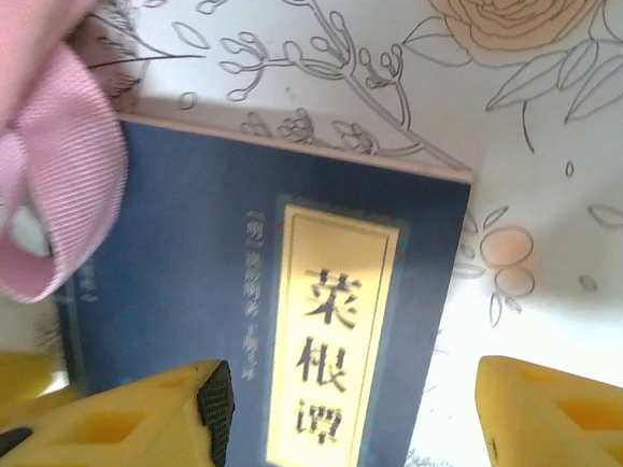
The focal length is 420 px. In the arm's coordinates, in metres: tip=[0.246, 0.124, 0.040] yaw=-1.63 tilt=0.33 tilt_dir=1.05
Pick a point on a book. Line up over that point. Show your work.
Book: pixel (295, 263)
Spot straight below the gripper: (376, 323)
Offset right in the picture ≈ -0.023 m
Offset up in the picture ≈ 0.016 m
Picture right, in the arm's axes = (cos(yaw), sin(yaw)) = (cos(-1.63), sin(-1.63)) = (-0.059, -0.998)
Picture up, in the arm's axes = (-sin(yaw), cos(yaw)) = (0.998, -0.059)
Move = offset right × picture right + offset up × picture up = -0.023 × (-0.059, -0.998) + 0.016 × (0.998, -0.059) = (0.017, 0.022) m
Target = tip + move = (0.246, 0.124) + (0.017, 0.022) = (0.263, 0.146) m
Distance to move = √(0.017² + 0.022²) = 0.028 m
Lined up before the move (within 0.02 m)? 0.028 ≥ 0.02, so no
